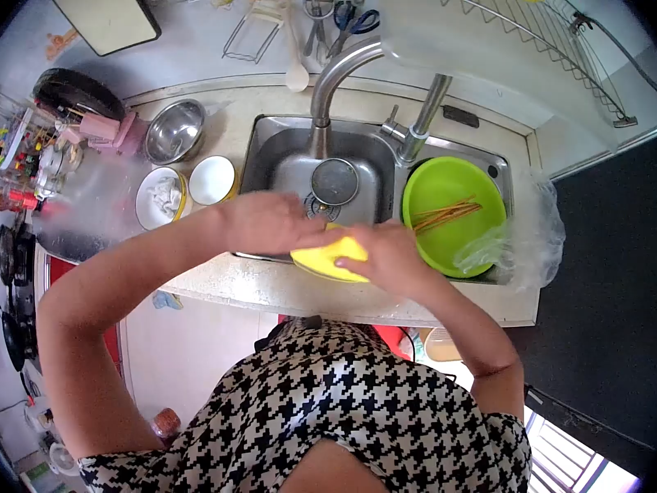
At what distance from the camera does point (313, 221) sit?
0.289 m

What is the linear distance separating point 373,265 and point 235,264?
359 mm

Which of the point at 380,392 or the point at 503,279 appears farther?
the point at 503,279

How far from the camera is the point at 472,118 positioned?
0.547 m

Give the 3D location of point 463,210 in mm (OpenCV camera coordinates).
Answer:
(388, -103, 645)

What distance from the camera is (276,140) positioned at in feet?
2.027

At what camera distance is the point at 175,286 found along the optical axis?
529mm

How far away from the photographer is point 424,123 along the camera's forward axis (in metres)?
0.429

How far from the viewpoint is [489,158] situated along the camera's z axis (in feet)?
1.929

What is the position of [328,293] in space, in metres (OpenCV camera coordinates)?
(0.000, 0.102, 0.543)

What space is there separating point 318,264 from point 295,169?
471 millimetres

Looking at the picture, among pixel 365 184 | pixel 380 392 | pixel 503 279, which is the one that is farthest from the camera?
pixel 365 184

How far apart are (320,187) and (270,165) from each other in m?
0.164

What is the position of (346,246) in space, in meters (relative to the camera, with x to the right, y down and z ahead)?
(0.023, 0.000, 0.317)

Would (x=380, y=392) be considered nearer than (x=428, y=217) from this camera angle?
Yes

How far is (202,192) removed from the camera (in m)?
0.512

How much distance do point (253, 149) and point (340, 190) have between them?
0.288 m

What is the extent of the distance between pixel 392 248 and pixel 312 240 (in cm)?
9.3

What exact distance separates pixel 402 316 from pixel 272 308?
292mm

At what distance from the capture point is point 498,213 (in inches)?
23.64

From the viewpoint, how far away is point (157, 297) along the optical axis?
47.61 inches

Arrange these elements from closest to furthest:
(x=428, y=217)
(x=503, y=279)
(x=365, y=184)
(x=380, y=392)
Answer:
1. (x=380, y=392)
2. (x=503, y=279)
3. (x=428, y=217)
4. (x=365, y=184)
